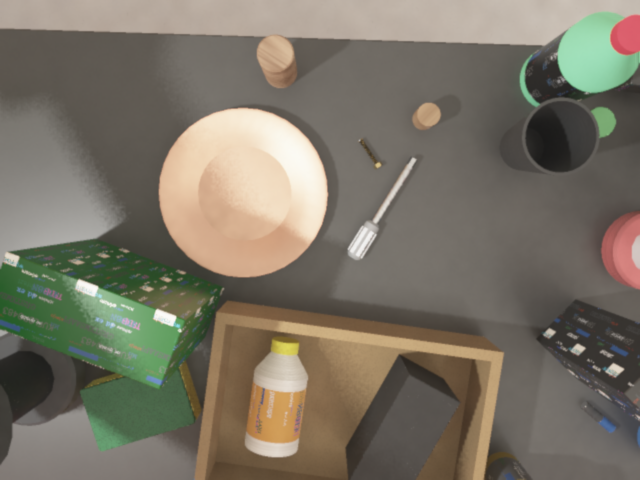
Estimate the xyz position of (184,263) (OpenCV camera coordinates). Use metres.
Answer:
(-0.156, 0.027, 0.704)

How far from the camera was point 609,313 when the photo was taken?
619 millimetres

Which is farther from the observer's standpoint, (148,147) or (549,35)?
(549,35)

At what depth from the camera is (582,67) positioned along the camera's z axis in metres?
0.553

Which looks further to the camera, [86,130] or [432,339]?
[86,130]

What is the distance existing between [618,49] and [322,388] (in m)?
0.458

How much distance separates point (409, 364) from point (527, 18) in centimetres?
102.3

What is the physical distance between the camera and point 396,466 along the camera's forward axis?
2.050 feet

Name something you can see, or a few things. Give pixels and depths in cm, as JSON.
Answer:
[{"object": "sponge", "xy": [139, 407], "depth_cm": 67.4}, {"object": "cylinder", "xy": [277, 60], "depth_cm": 60.4}]

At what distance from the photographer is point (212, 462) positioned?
27.09 inches

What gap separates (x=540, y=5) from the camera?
1381 mm

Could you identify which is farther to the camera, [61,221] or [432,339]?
[61,221]

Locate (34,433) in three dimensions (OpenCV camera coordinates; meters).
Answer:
(-0.334, 0.226, 0.716)

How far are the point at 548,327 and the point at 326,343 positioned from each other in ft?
0.840

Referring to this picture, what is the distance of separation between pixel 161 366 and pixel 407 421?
0.856 ft

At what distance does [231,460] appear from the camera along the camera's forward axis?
714mm

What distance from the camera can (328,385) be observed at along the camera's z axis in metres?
0.709

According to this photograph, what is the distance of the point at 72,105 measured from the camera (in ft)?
2.276
